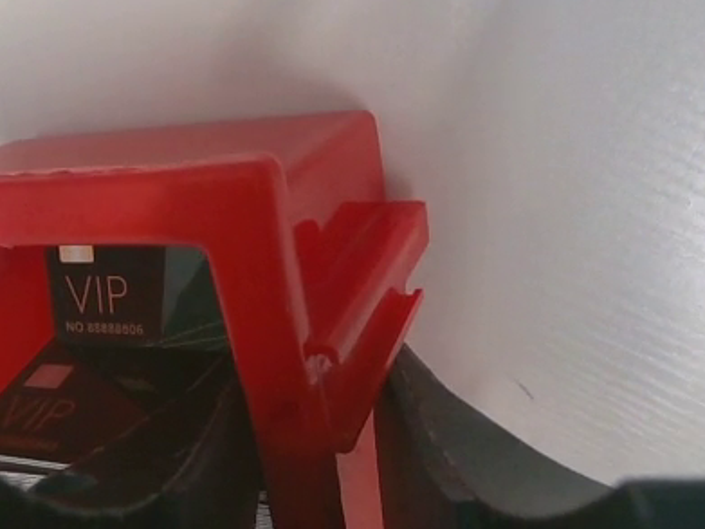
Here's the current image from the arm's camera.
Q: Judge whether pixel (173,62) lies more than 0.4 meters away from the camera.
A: Nope.
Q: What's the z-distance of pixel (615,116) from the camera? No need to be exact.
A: 0.17 meters.
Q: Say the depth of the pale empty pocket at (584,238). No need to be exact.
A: I can't tell, because I don't see any pale empty pocket.
